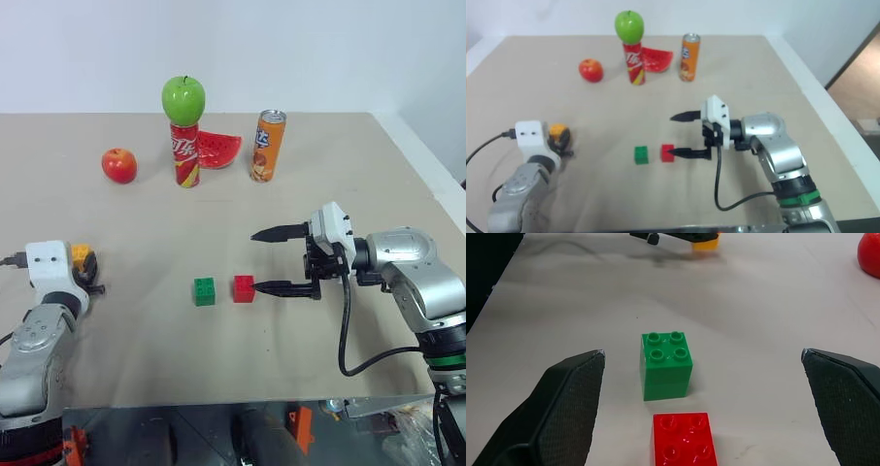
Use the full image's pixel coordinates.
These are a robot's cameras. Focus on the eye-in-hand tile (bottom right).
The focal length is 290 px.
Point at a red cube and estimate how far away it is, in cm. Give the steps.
Location: (681, 454)
Endpoints: (654, 454), (715, 454)
Span in pixels = 715 - 654 = 61 px
True span ≈ 3.2 cm
Depth = focal length · true span / span in pixels = 290 · 3.2 / 61 = 15.2 cm
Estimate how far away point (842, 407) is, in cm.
7.9
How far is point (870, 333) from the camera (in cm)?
29.3
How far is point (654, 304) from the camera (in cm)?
27.7
